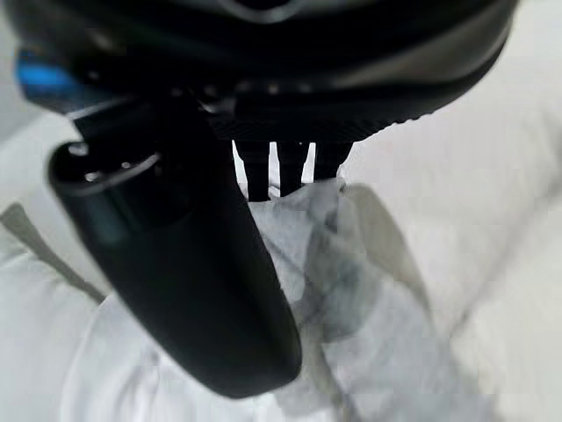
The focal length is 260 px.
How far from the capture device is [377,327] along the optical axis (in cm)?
10.7

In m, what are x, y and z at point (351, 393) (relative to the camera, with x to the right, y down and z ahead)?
(0.027, 0.065, 0.100)

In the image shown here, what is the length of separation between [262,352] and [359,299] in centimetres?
5.8

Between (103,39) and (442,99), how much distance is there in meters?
0.07

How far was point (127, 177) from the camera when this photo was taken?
0.04 metres

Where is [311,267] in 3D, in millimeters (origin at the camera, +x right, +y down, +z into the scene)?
(14, 21, 117)

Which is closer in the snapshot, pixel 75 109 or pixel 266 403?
pixel 75 109

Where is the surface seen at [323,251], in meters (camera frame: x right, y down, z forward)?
(0.019, 0.014, 0.117)

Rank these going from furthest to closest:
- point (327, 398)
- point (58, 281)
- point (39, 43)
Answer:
point (58, 281) > point (327, 398) > point (39, 43)

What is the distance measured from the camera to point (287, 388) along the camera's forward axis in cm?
10.6

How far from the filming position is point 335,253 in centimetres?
11.6

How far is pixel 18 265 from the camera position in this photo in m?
0.32

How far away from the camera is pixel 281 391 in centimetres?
10.7

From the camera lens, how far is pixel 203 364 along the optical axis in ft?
0.20

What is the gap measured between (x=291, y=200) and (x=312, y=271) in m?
0.03

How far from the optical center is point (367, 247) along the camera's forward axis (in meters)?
0.16

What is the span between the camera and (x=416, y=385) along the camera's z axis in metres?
0.11

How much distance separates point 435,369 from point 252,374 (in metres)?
0.09

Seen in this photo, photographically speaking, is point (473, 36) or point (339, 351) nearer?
point (473, 36)

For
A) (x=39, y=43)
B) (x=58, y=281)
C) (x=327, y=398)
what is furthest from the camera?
(x=58, y=281)

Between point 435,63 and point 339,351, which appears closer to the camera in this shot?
point 435,63

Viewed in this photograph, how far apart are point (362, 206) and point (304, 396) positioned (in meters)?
0.12

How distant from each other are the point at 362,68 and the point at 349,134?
21 mm
